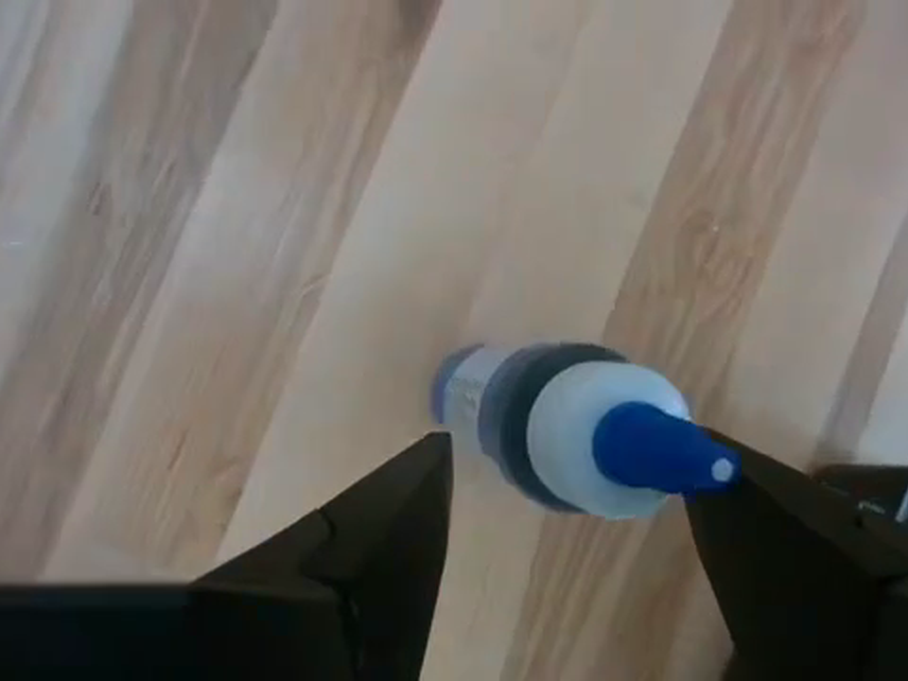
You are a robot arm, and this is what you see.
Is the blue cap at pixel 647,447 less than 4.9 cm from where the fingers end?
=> Yes.
